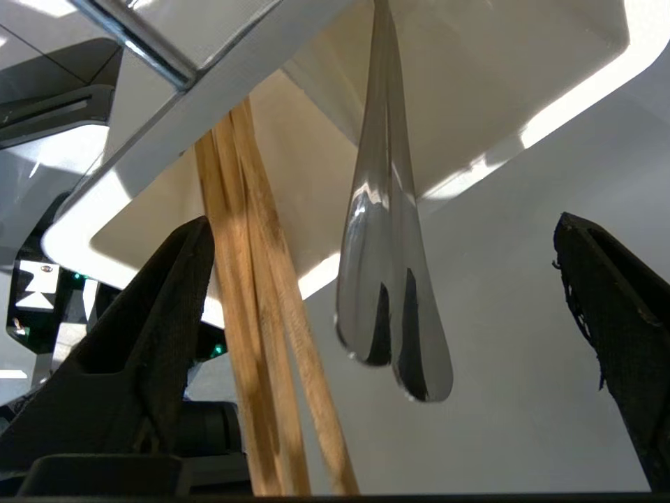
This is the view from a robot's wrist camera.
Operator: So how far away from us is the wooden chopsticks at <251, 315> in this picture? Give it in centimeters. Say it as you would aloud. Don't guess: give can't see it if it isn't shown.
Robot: fifteen centimetres
